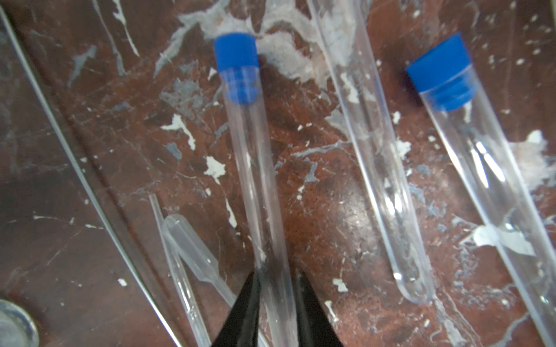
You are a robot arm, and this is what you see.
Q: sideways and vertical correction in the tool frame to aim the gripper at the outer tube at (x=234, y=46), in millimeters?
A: The alignment correction needed for the outer tube at (x=234, y=46) in the end effector's frame is 15 millimeters to the left and 94 millimeters up.
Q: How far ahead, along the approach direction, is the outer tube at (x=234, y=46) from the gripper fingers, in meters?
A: Around 0.024 meters forward.
